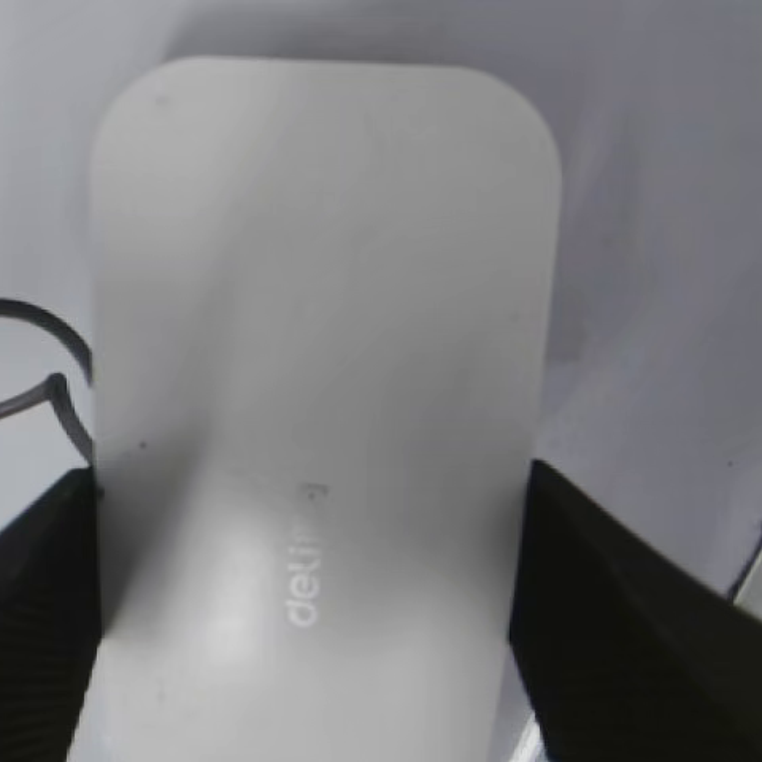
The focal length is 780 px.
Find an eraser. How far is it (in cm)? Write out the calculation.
Location: (324, 316)
Opposite edges: (96, 409), (535, 411)
Size in pixels = sqrt((535 - 96)^2 + (411 - 409)^2) = 439 px
Physical size: about 6.2 cm
Depth = focal length * physical size / size in pixels = 780 * 6.2 / 439 = 11.0 cm
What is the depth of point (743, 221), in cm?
13.9
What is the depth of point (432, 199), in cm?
10.5
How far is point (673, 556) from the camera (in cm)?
16.2
